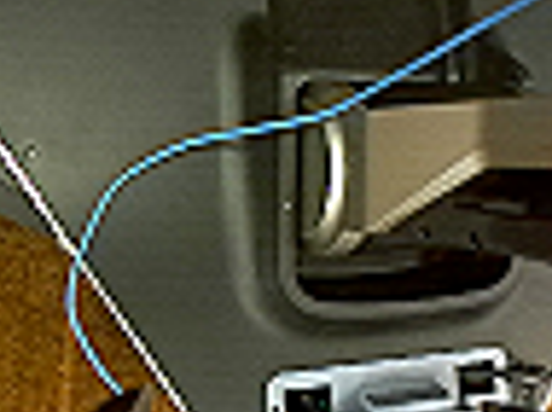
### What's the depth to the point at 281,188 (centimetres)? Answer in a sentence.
Looking through the camera, the point at 281,188 is about 37.6cm away.

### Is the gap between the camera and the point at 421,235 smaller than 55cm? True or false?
True

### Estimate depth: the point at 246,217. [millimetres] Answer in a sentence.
The z-distance from the camera to the point at 246,217 is 397mm.

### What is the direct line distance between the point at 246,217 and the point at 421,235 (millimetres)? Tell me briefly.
Straight-line distance, the point at 246,217 to the point at 421,235: 135mm.

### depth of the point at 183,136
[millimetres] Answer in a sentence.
The point at 183,136 has a depth from the camera of 386mm.

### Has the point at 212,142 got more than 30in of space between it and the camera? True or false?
False

